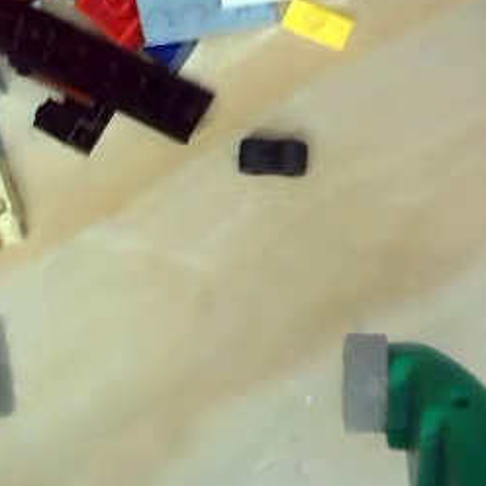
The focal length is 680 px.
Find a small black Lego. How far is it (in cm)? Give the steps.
Position in the image: (271, 153)
Endpoints: (237, 153), (308, 157)
Apparent size = √((308 − 237)² + (157 − 153)²) = 71 px
Physical size ≈ 2.3 cm
Distance from the camera = focal length × physical size ÷ apparent size = 680 × 2.3 ÷ 71 = 22.0 cm
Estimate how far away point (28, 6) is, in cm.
22.7
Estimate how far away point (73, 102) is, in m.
0.228
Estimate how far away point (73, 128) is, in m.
0.227
